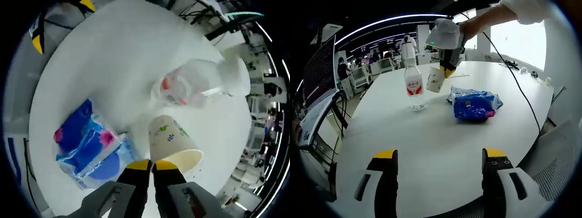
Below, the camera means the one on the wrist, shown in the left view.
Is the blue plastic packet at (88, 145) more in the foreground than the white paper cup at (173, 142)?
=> no
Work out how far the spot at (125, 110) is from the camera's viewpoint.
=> about 19.2 cm
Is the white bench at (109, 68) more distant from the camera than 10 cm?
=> yes
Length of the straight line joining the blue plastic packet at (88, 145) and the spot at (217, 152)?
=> about 43.8 cm
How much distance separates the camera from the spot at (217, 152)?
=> about 30.3 cm
